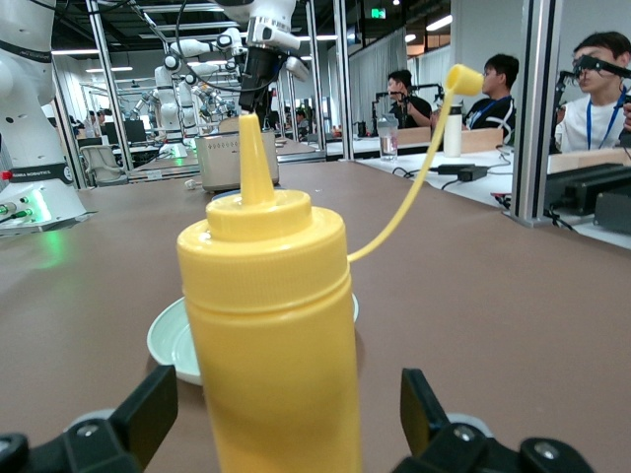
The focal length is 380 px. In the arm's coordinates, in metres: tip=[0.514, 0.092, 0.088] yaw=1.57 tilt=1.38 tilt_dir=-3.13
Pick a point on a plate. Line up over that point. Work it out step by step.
Plate: pixel (170, 339)
Going straight down, the gripper lands at: (292, 376)
Offset right in the picture ≈ -0.135 m
Offset up in the picture ≈ 0.178 m
Picture right, in the arm's axes = (cos(yaw), sin(yaw)) = (cos(1.57), sin(1.57)) = (0.001, 1.000)
Picture up, in the arm's axes = (-sin(yaw), cos(yaw)) = (-1.000, 0.001)
Move = offset right × picture right + offset up × picture up = -0.135 × (0.001, 1.000) + 0.178 × (-1.000, 0.001) = (-0.178, -0.135) m
New position = tip + move = (0.514, 0.092) + (-0.178, -0.135) = (0.336, -0.043) m
Length of the move = √((-0.178)² + (-0.135)²) = 0.223 m
Lined up before the move (within 0.02 m)? 0.223 ≥ 0.02, so no
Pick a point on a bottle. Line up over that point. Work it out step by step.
Bottle: pixel (266, 271)
Going straight down, the gripper lands at: (292, 376)
Offset right in the picture ≈ 0.002 m
Offset up in the picture ≈ -0.036 m (measured in the arm's xy plane; from this camera angle, the point appears above the landing spot)
Picture right, in the arm's axes = (cos(yaw), sin(yaw)) = (cos(1.57), sin(1.57)) = (0.001, 1.000)
Picture up, in the arm's axes = (-sin(yaw), cos(yaw)) = (-1.000, 0.001)
Move = offset right × picture right + offset up × picture up = 0.002 × (0.001, 1.000) + (-0.036) × (-1.000, 0.001) = (0.036, 0.002) m
New position = tip + move = (0.514, 0.092) + (0.036, 0.002) = (0.550, 0.094) m
Length of the move = √(0.036² + 0.002²) = 0.036 m
Lined up before the move (within 0.02 m)? 0.036 ≥ 0.02, so no
